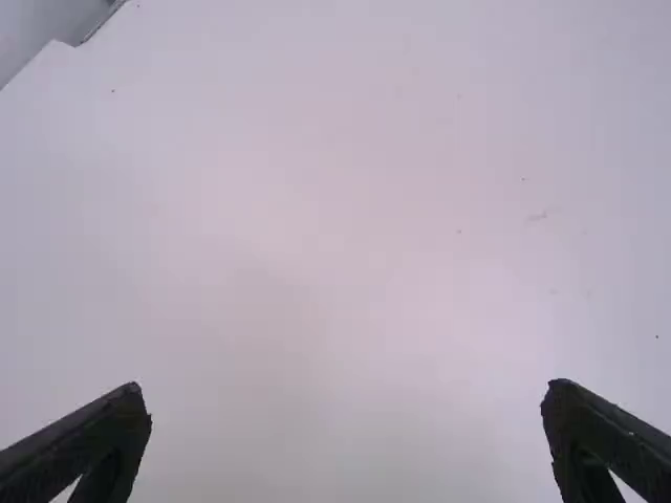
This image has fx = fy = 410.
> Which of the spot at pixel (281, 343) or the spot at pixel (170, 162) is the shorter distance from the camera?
spot at pixel (281, 343)
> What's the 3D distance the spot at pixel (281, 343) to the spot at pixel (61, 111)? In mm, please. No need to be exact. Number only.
237
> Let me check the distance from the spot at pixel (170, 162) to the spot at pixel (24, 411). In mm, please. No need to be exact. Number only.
157
